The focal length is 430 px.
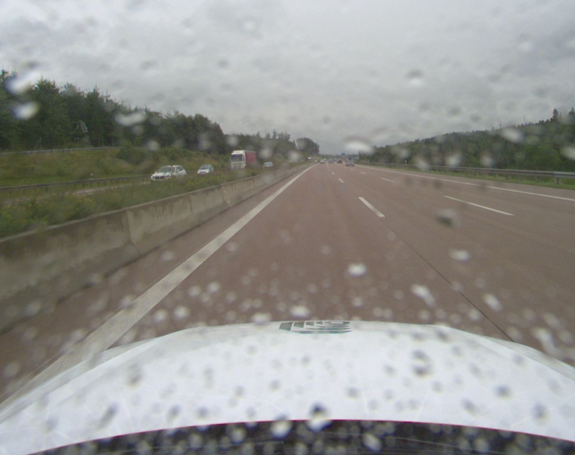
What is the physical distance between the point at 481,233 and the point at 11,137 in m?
60.1

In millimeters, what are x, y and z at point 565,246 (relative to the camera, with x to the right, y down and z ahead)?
(4704, 313, 7180)

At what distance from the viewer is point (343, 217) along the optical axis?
11.5m

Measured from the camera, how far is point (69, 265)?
5496mm

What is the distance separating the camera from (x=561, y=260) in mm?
6314

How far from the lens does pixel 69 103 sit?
75844 mm

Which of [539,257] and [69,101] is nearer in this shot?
[539,257]

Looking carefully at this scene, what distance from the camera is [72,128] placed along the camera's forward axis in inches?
2993

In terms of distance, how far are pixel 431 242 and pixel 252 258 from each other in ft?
10.6

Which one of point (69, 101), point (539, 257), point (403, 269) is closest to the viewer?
point (403, 269)

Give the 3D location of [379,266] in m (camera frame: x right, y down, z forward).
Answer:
(1.31, 0.52, 6.16)

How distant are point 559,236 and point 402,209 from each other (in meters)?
5.12

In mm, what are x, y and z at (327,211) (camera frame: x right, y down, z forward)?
(1220, -505, 12852)

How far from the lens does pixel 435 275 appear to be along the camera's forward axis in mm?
5753

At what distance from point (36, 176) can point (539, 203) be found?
42.4 meters

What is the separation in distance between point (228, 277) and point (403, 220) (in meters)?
6.17

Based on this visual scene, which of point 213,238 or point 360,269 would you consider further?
point 213,238

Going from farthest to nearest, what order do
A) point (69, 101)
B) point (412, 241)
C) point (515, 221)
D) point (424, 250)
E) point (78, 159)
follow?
point (69, 101) → point (78, 159) → point (515, 221) → point (412, 241) → point (424, 250)

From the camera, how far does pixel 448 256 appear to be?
6.75m

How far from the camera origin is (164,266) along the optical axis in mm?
6648

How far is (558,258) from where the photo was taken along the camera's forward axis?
6506mm

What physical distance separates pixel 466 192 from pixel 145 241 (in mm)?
15011

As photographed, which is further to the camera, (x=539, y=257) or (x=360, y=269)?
(x=539, y=257)
